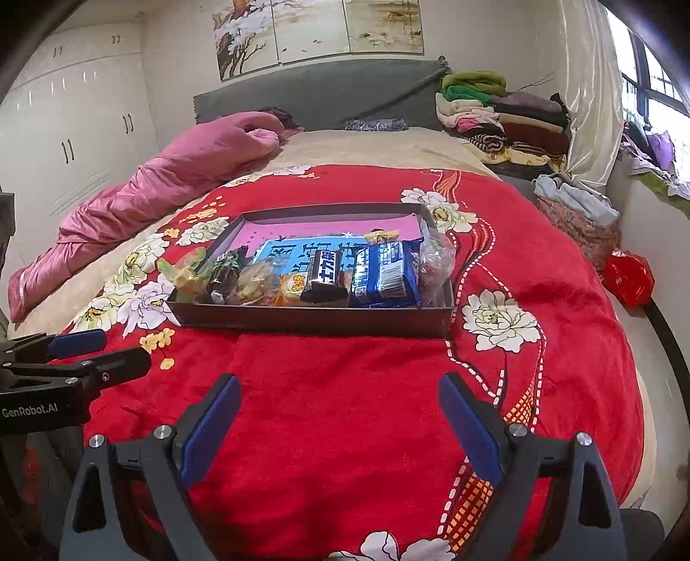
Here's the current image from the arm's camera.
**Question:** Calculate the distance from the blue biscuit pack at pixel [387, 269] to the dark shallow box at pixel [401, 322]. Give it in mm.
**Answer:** 46 mm.

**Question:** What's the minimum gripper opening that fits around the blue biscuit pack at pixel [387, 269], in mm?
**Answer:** 57 mm.

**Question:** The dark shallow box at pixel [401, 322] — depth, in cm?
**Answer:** 22 cm.

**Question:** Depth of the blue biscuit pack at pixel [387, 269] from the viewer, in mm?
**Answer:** 218 mm.

